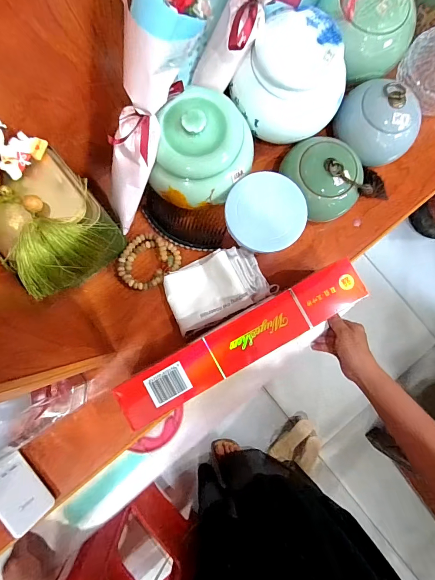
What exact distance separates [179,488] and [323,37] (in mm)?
1206

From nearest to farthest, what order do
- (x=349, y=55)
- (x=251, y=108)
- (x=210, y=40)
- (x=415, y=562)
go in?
(x=210, y=40) → (x=251, y=108) → (x=349, y=55) → (x=415, y=562)

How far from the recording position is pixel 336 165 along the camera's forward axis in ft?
1.261

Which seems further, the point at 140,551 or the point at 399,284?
the point at 399,284

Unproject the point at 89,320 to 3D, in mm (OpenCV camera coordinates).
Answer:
(-163, 39, 417)

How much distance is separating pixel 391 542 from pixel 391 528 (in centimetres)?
4.1

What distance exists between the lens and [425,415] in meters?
0.398

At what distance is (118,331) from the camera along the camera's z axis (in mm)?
422

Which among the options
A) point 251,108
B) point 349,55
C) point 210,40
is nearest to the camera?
point 210,40

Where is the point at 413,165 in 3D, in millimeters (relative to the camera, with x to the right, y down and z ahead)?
(273, -174, 457)

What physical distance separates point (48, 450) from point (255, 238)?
35.7cm

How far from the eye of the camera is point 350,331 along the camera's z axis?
19.50 inches

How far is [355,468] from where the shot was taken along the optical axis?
1.078m

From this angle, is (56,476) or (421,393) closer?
(56,476)

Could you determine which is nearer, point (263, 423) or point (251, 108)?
point (251, 108)

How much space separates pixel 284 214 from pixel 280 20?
20.0 centimetres

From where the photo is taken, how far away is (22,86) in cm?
26.8

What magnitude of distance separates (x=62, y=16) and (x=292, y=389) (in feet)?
3.540

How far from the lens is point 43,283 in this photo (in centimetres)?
31.3

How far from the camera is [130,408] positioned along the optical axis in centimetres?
39.2

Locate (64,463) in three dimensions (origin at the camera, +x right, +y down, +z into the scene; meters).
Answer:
(-0.187, 0.212, 0.400)

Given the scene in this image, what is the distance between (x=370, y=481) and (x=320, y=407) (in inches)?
10.72

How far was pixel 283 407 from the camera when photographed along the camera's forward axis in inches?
43.98
